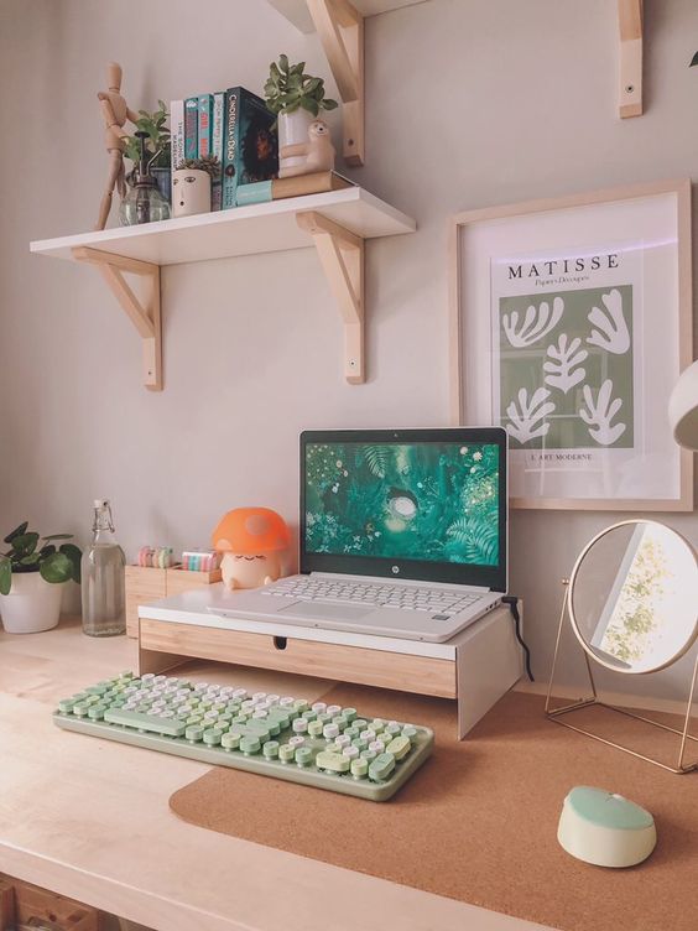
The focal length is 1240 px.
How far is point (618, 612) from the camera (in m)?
1.436
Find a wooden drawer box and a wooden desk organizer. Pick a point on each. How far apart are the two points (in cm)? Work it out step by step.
Wooden drawer box: at (303, 658), depth ≈ 152.8 cm
Wooden desk organizer: at (339, 654), depth ≈ 150.2 cm
Offset across the image ≈ 4.5 cm
Depth offset = 152.8 − 150.2 = 2.6 cm
Straight-line distance = √(offset across the image² + depth offset²) = √(4.5² + 2.6²) = 5.2 cm
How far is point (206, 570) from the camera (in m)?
1.825
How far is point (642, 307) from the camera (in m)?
1.584
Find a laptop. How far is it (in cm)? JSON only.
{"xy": [394, 534], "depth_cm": 171.6}
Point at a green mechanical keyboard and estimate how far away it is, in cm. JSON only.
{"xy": [254, 732], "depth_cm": 138.2}
